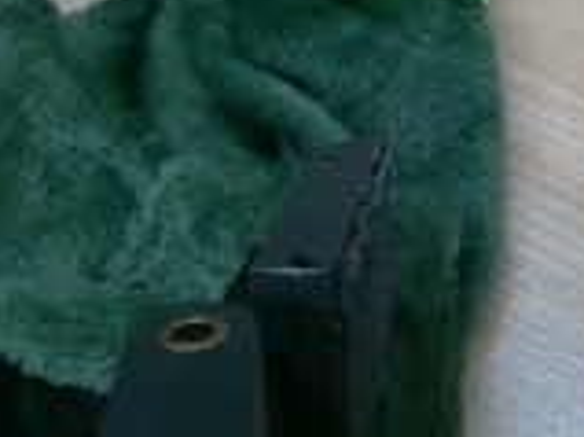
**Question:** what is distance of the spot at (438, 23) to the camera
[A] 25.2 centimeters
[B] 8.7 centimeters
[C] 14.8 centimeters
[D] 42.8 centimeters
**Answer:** [C]

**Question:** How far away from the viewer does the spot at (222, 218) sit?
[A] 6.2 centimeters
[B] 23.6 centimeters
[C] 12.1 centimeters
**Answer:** [C]

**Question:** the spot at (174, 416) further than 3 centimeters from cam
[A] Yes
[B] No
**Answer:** [A]

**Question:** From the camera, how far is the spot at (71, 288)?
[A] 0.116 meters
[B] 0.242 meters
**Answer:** [A]

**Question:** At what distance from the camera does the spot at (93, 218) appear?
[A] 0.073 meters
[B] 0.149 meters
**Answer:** [B]

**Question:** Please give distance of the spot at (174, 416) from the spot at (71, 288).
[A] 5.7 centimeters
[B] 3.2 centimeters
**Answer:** [A]

